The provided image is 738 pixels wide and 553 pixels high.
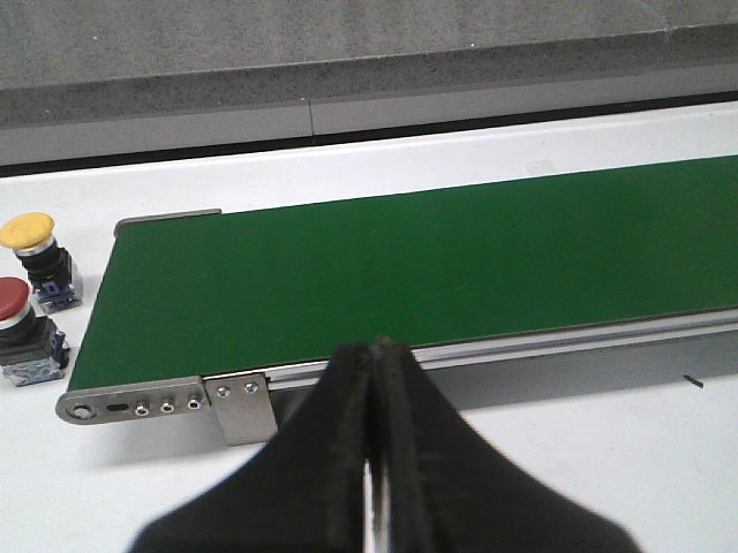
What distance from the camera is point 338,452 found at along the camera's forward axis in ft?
0.25

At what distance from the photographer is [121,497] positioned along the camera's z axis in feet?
1.11

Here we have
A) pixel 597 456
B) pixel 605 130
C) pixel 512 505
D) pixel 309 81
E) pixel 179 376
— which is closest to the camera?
pixel 512 505

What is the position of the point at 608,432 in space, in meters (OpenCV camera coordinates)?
(0.149, 0.114, 0.356)

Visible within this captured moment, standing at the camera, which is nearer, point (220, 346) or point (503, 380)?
point (220, 346)

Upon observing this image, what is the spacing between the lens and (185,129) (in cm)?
59.7

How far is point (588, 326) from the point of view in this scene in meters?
0.33

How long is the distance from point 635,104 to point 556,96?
9.8 centimetres

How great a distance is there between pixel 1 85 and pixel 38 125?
4.7 centimetres

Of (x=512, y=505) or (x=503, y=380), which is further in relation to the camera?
(x=503, y=380)

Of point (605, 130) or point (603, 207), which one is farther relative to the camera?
point (605, 130)

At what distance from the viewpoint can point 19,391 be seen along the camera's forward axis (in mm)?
398

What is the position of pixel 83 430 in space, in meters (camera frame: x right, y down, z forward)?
(-0.188, 0.118, 0.374)

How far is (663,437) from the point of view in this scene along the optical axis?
1.154ft

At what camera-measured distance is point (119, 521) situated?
32.8 centimetres

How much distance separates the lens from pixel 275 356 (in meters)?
0.33

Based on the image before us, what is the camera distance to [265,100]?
1.900ft

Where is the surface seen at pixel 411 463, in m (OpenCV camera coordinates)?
(0.005, 0.027, 0.073)

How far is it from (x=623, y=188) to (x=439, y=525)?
1.380 feet

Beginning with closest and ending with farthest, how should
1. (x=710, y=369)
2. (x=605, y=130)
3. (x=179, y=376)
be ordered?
(x=179, y=376) → (x=710, y=369) → (x=605, y=130)

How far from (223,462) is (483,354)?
0.17m

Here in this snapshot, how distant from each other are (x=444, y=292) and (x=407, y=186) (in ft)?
0.74

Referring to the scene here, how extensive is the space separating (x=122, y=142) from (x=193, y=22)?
0.537ft
